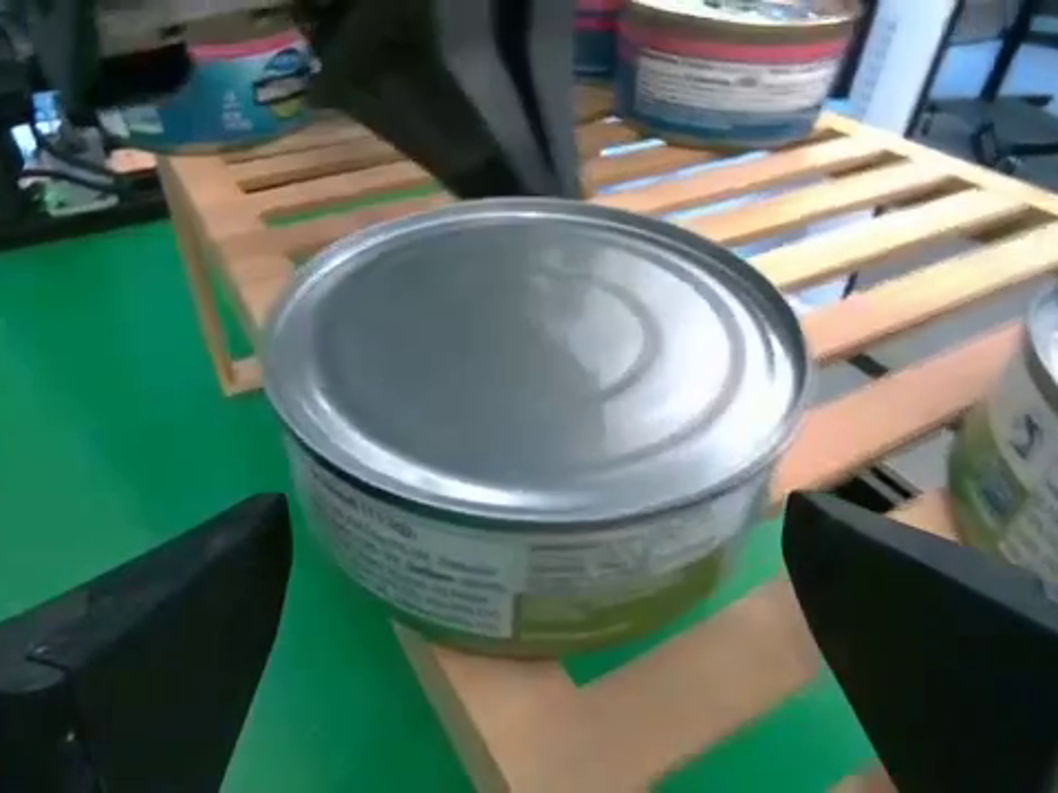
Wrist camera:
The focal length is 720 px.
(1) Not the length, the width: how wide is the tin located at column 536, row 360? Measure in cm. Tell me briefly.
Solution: Looks like 8.0 centimeters.
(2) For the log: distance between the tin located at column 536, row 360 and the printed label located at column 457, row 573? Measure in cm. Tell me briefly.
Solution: About 3.5 centimeters.
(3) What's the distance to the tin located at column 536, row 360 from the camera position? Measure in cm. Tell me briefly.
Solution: Depth: 11.2 centimeters.
